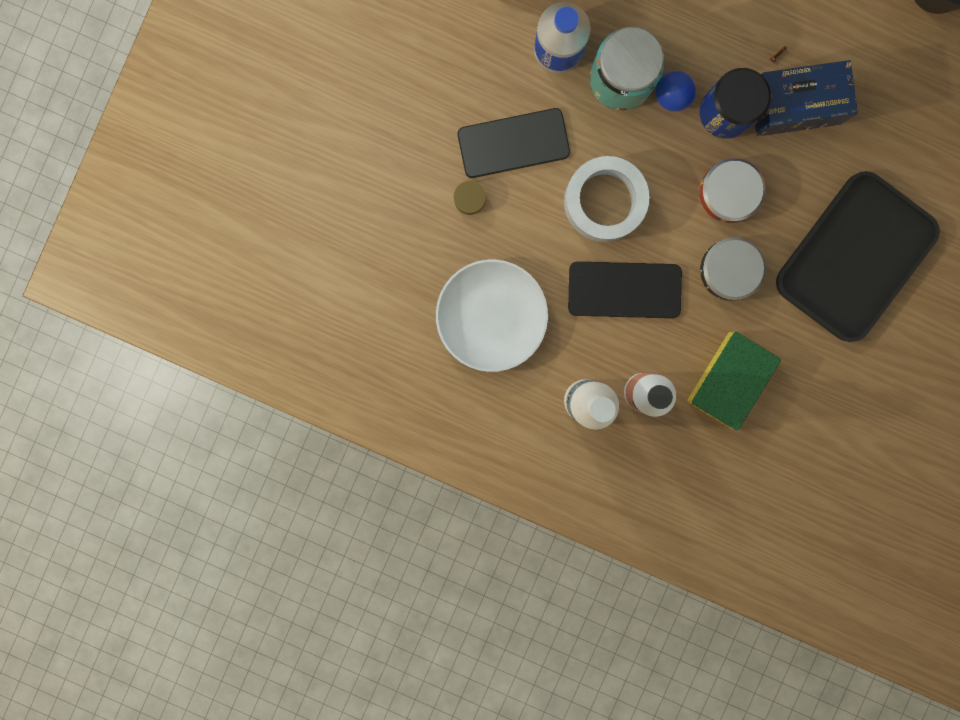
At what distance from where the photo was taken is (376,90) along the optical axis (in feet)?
5.41

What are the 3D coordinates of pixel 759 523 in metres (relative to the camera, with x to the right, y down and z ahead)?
(0.388, 0.227, 1.656)

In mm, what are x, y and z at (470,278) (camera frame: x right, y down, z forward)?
(-13, -112, 1638)

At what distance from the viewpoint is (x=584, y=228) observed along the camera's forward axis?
1603 mm

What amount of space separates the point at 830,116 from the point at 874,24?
0.18 meters

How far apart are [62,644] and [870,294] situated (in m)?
1.73

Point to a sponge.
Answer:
(734, 380)

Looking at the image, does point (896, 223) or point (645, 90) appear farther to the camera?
point (896, 223)

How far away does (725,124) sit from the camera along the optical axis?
1564mm

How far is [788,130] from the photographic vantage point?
1632mm

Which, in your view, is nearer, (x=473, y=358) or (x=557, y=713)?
(x=473, y=358)

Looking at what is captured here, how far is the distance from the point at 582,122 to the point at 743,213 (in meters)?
0.25

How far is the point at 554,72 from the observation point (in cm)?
164.6

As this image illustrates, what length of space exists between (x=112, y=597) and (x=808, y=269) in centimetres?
155.3

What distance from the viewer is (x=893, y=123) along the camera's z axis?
1.65 m

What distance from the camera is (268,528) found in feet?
7.95

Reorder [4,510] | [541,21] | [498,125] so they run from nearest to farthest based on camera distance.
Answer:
[541,21] < [498,125] < [4,510]

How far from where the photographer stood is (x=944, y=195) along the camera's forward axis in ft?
5.42
